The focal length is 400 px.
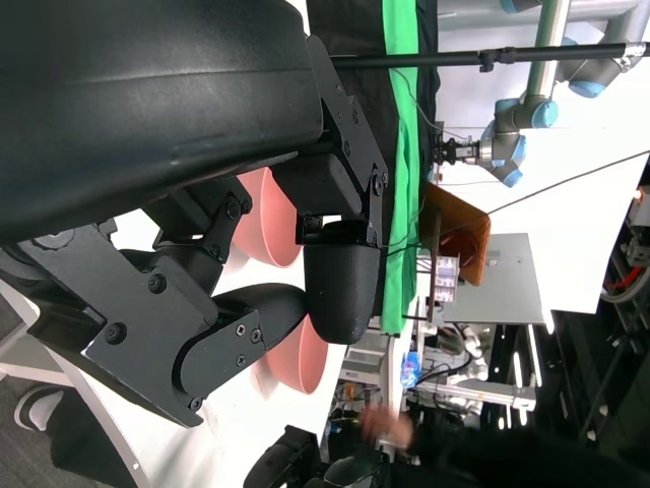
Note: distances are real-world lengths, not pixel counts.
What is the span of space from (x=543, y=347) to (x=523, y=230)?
2.64 m

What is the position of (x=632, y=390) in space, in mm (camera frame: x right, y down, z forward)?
(2455, 1196, 3243)

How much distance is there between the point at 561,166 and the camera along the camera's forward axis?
2.06 meters

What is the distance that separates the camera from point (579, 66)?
4.858 ft

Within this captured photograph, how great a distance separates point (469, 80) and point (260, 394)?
191.8cm

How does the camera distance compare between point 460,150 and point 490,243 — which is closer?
point 460,150

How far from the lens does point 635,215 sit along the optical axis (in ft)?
11.12

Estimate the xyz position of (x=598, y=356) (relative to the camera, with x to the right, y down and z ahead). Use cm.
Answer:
(253.7, 106.3, 377.3)

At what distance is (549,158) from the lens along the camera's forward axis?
6.713ft

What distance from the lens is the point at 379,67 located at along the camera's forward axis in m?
0.79

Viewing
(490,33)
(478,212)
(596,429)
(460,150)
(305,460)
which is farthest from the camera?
(596,429)

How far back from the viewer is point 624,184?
1.99m

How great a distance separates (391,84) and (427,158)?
547 mm

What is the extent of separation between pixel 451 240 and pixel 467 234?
58mm

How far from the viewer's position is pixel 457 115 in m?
2.04

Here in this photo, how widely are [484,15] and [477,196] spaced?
88.7cm

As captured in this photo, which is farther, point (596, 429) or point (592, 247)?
point (596, 429)

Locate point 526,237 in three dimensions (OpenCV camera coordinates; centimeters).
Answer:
(86.0, -2.9, 176.0)

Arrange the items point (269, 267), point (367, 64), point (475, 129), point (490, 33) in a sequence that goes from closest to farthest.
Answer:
1. point (269, 267)
2. point (367, 64)
3. point (490, 33)
4. point (475, 129)

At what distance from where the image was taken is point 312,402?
673 millimetres

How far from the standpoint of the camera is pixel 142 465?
288 mm

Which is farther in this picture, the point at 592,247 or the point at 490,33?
the point at 592,247

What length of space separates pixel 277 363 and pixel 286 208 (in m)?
0.18
